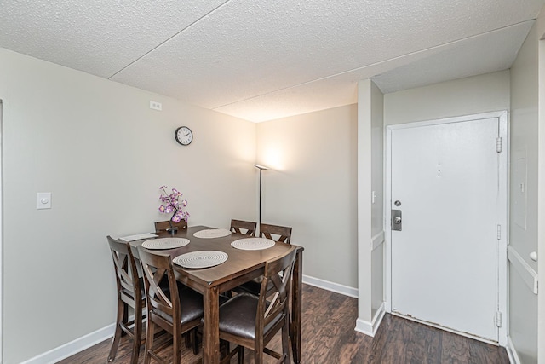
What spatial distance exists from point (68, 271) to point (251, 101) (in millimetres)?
2354

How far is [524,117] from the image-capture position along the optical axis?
1690 millimetres

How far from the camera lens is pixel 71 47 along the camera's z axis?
1.71m

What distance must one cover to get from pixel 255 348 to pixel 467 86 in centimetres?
270

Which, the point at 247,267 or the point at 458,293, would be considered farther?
the point at 458,293

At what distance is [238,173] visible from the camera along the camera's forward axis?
3.57 metres

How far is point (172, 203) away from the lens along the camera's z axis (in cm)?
263

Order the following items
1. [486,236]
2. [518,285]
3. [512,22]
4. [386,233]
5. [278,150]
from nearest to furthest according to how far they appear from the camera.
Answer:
[512,22], [518,285], [486,236], [386,233], [278,150]

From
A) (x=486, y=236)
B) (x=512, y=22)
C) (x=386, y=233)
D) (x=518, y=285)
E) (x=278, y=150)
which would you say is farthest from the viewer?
(x=278, y=150)

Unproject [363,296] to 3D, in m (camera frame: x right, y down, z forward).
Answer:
(0.85, 1.07, 2.33)

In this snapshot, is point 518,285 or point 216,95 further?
point 216,95

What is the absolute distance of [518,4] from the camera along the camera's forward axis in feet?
4.29

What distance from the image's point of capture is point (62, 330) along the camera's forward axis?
198cm

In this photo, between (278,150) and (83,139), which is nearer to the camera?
(83,139)

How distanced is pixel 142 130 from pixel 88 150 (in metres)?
0.52

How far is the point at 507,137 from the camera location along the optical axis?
2053 mm

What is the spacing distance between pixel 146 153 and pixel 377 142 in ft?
7.68

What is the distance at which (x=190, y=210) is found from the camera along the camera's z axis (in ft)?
9.59

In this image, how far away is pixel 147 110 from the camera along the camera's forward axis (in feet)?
8.36

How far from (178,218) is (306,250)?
1.77 m

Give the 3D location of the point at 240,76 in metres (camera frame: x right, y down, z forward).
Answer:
(-0.28, -0.94, 2.20)

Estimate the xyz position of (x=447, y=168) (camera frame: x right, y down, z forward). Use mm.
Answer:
(1638, -128, 2316)

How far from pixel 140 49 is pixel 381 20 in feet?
5.23
